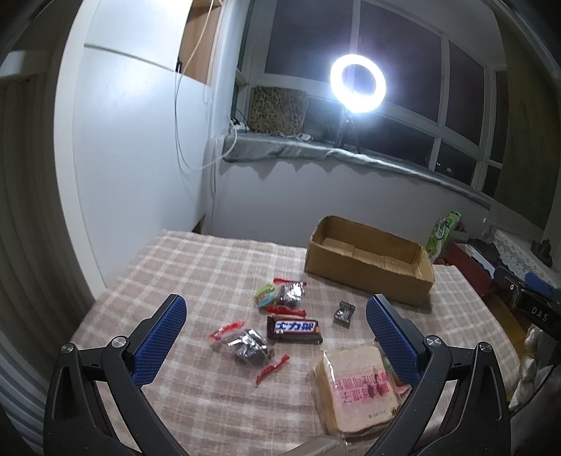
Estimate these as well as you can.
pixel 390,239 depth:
474 mm
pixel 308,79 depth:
1224 mm
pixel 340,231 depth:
518 mm
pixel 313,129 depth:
1268 mm
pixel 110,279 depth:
301 mm
